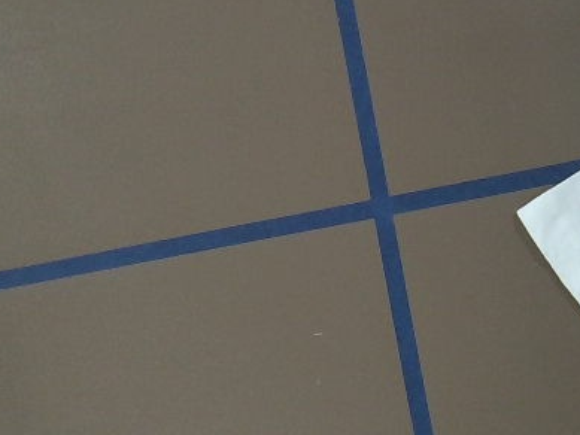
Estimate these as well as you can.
**Work out how far the spot at (292, 298) is from the camera's viewpoint.**
14.5 inches

**Taking depth into account, what's the distance between the spot at (489, 368) and the spot at (292, 298)?**
4.3 inches

**Where along the depth axis is the spot at (133, 380), counting from the camera?**
14.9 inches

**Find the distance between the spot at (431, 48) and the camera.**
14.5 inches

